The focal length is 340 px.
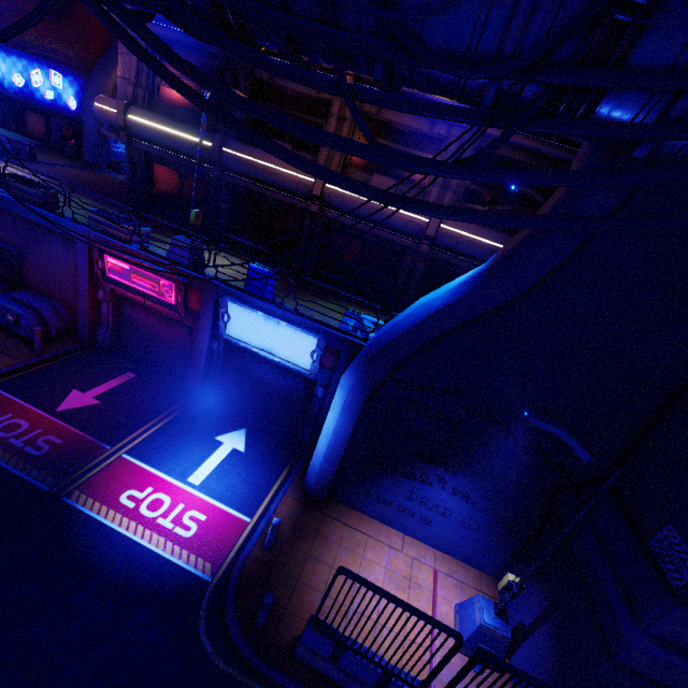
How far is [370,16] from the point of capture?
14.3ft

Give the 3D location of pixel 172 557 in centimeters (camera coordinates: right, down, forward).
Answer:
(-412, 512, 826)

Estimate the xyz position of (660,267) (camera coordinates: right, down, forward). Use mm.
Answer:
(6155, -1494, 6688)

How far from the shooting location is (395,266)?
16.0 metres

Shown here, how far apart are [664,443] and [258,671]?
372 inches

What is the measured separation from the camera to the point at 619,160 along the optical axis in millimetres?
4625

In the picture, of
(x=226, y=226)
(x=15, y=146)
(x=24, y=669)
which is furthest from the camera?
(x=15, y=146)

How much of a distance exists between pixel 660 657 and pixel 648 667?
0.26m

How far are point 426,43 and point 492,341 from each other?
5772 millimetres

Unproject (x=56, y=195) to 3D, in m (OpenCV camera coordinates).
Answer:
(-11.38, -5.89, 13.61)

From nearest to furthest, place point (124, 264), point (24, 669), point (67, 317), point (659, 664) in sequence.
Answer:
point (659, 664) < point (24, 669) < point (124, 264) < point (67, 317)

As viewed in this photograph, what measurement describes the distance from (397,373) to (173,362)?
393 inches

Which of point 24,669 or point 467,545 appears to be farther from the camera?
point 467,545

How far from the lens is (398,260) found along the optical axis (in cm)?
1581

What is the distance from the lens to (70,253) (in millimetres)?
13094

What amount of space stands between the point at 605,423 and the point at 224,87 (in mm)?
9832

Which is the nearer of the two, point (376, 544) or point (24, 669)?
point (24, 669)

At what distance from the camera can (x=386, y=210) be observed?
14086 millimetres

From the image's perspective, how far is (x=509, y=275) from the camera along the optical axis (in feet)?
23.5

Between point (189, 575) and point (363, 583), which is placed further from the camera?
point (189, 575)

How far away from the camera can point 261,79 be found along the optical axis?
48.5 feet

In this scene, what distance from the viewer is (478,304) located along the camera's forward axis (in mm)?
7527

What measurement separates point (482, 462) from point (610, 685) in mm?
4312
